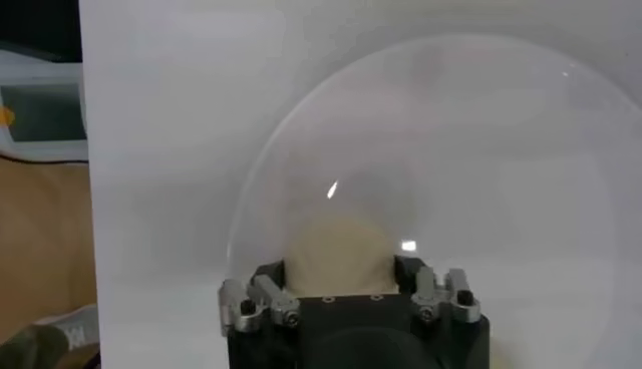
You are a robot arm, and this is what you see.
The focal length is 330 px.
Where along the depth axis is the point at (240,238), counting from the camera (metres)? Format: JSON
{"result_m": 0.227}
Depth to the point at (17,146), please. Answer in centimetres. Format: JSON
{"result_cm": 70.3}
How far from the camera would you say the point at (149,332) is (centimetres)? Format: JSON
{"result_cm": 22.8}
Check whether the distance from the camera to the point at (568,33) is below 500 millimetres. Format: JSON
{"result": true}
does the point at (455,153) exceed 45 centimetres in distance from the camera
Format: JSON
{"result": false}
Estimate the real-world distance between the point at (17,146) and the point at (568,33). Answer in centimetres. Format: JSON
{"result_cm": 95.4}
